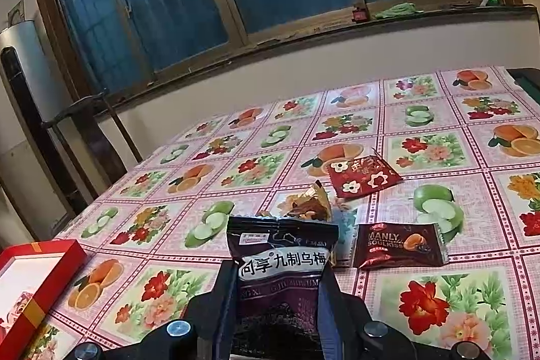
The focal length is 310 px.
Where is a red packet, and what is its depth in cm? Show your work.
Pixel: (357, 177)
Edges: (331, 182), (394, 170)
Apparent size = sqrt((394 - 331)^2 + (182 - 170)^2) = 64 px
Physical size: about 6.8 cm
Depth = focal length * physical size / apparent size = 310 * 6.8 / 64 = 32.9 cm
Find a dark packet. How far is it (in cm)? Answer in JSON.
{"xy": [281, 257], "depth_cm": 11.3}
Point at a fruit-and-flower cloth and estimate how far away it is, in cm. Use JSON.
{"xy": [526, 292], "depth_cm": 14.8}
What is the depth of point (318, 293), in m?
0.107
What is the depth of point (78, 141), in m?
1.401
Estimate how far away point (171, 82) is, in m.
1.575
